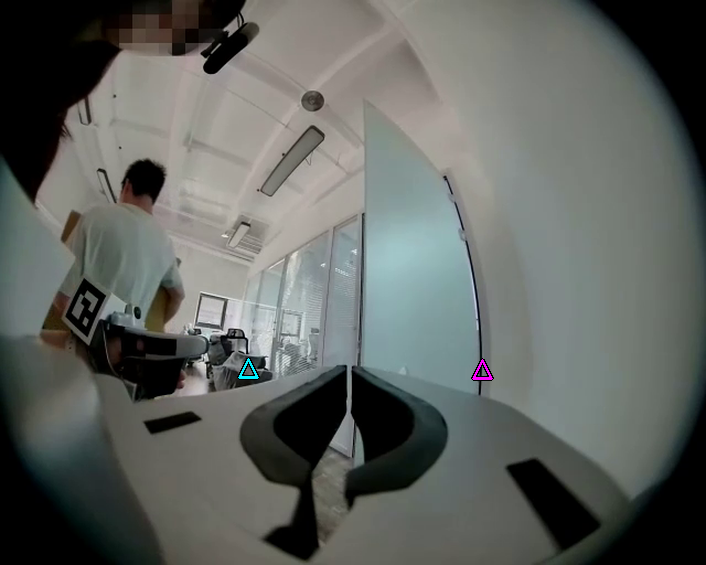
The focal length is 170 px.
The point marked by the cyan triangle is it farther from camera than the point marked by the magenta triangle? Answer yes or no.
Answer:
yes
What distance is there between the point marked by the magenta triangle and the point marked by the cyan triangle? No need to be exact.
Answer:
about 1.83 m
